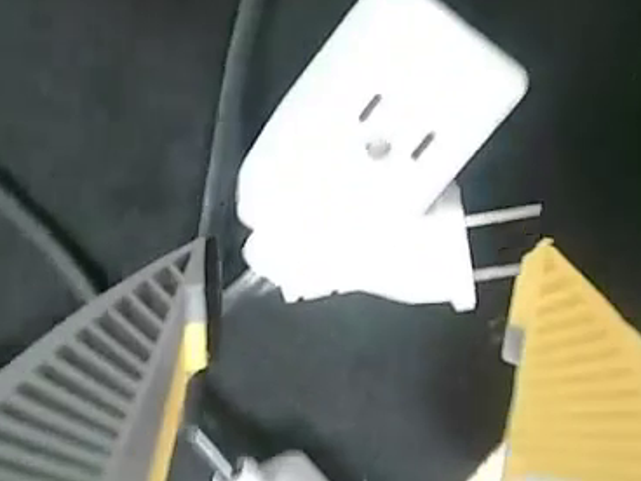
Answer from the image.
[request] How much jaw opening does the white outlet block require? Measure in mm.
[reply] 34
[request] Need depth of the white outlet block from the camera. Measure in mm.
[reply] 145
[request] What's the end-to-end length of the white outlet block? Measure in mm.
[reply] 49
